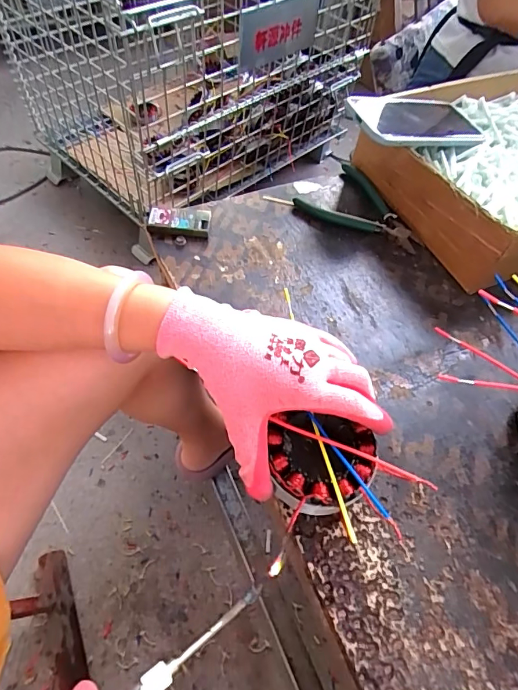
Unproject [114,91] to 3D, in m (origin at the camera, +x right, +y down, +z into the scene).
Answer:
(-0.316, -0.558, 0.918)

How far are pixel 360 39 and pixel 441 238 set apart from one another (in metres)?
1.003

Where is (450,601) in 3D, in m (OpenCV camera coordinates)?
(0.133, 0.176, 0.329)

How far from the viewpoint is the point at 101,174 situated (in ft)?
3.762

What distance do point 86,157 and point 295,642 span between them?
1.184 metres

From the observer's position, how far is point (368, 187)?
549 millimetres

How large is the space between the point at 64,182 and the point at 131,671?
4.151ft

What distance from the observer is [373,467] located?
0.332 meters

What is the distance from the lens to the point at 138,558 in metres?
0.830

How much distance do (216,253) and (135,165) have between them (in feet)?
2.089

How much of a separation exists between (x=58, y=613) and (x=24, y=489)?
0.487 meters

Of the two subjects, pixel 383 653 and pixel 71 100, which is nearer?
pixel 383 653

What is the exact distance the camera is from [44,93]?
3.715 ft

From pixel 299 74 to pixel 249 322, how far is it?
1048 mm

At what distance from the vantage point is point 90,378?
358mm

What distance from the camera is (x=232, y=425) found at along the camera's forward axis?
31.7 cm

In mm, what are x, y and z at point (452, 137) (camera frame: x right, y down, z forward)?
(220, -238, 489)

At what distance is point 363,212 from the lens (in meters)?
0.519

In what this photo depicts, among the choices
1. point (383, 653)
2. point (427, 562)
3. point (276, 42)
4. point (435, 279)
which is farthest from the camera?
point (276, 42)

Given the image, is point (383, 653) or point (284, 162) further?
point (284, 162)

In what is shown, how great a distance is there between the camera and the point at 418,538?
1.143 feet

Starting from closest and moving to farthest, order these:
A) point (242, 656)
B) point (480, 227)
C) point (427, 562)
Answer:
point (427, 562) < point (480, 227) < point (242, 656)
